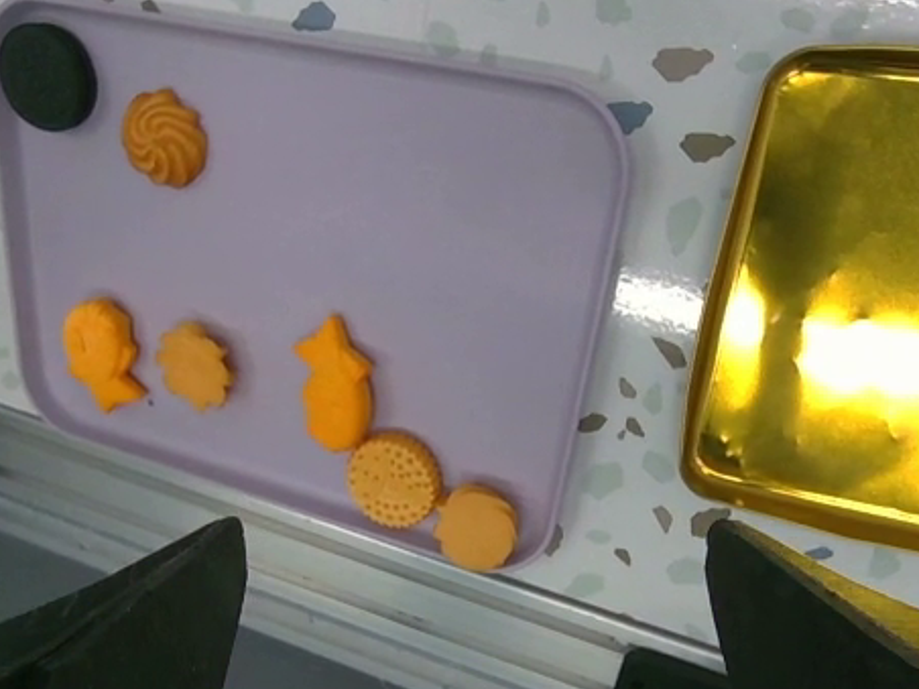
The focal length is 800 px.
**Question:** From where this photo was taken, how far away is the orange swirl at (165,141)? Roughly is fine. Answer in a sentence.
**Answer:** I'd say 35 cm.

**Question:** From where this photo was taken, how far away is the lilac tray at (432,202)? Roughly is fine. Answer in a sentence.
**Answer:** I'd say 34 cm.

**Question:** Right or left: which way to slide the gripper toward the orange swirl at (165,141)? Tell me briefly.
**Answer:** Left, judging by the image.

